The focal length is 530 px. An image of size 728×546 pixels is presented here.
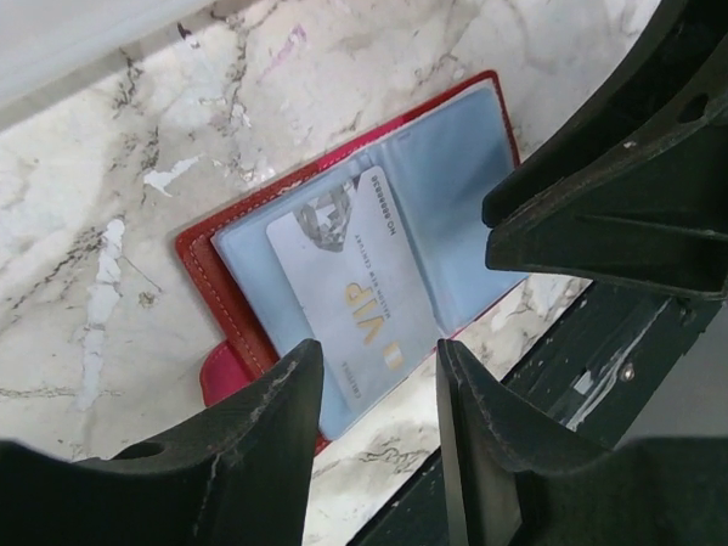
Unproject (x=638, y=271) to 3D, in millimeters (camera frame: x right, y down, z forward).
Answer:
(96, 0, 176)

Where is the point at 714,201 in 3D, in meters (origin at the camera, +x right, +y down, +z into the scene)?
(0.111, -0.023, 0.158)

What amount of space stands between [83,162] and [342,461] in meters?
0.153

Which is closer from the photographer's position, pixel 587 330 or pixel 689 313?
pixel 587 330

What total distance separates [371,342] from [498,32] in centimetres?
15.1

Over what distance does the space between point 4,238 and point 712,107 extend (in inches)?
7.71

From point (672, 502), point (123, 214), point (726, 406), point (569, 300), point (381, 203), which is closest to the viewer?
point (672, 502)

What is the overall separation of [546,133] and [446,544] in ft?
0.735

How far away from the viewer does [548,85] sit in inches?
10.27

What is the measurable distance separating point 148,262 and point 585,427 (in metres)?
0.283

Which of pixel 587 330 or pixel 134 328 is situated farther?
pixel 587 330

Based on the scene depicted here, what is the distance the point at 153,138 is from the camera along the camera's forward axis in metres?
0.169

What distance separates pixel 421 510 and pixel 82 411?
168mm

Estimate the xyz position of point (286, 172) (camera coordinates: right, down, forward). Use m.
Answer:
(-0.028, -0.036, 0.194)

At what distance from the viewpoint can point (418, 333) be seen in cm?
22.9

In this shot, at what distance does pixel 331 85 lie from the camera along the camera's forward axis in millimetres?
198

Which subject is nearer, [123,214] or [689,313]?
[123,214]

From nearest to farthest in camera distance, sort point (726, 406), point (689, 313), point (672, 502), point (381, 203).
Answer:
point (672, 502)
point (381, 203)
point (689, 313)
point (726, 406)

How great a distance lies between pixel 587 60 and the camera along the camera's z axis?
0.900 ft

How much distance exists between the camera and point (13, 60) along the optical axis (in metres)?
0.148

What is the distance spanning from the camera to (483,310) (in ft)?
0.822

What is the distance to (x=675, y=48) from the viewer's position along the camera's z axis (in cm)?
16.4

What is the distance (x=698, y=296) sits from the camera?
17.0 cm
